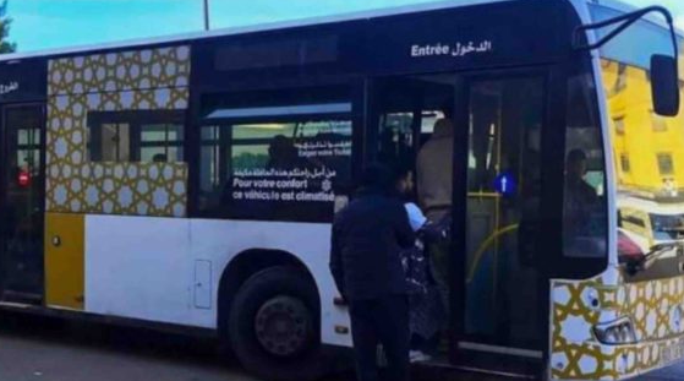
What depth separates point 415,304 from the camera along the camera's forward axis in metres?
7.11

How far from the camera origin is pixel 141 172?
8749 millimetres

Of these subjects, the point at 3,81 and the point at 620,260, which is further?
the point at 3,81

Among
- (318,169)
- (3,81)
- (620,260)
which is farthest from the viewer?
(3,81)

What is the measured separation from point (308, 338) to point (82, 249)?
8.06 feet

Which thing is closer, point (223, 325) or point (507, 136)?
point (507, 136)

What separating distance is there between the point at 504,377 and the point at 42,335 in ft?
17.5

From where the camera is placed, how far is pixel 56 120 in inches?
367

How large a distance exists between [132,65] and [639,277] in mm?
4466

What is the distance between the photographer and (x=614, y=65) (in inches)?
263

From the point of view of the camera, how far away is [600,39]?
648cm

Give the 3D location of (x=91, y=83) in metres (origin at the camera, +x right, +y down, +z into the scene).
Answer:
(-2.15, -0.91, 9.06)

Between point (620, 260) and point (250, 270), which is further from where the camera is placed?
point (250, 270)

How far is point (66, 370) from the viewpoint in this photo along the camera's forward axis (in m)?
8.54

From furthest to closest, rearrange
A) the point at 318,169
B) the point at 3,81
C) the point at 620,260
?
the point at 3,81 → the point at 318,169 → the point at 620,260

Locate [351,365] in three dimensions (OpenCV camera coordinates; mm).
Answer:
(72, 1300, 7961)

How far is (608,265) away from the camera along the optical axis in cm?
636

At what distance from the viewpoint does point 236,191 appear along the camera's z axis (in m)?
8.16

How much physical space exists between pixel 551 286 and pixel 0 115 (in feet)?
18.8

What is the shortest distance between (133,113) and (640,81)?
161 inches

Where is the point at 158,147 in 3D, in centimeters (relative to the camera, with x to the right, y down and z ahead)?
(-149, -35, 860)

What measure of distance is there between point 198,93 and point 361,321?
281 cm

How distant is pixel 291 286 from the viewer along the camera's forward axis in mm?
7877
